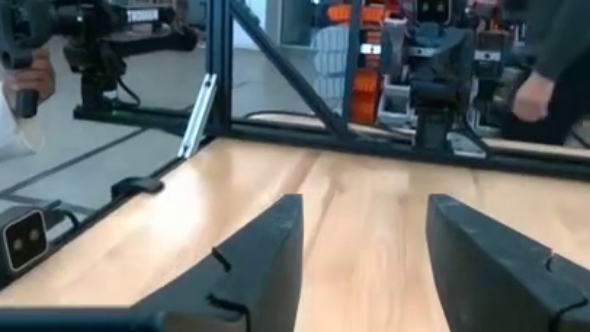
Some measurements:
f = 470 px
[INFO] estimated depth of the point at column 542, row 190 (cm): 65.6
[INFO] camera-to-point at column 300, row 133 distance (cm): 79.6
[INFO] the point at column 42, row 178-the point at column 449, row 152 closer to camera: point at column 449, row 152
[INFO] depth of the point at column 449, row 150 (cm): 73.6
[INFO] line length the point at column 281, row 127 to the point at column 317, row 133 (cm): 6.5
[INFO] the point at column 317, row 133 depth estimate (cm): 80.3
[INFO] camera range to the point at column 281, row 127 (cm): 81.8
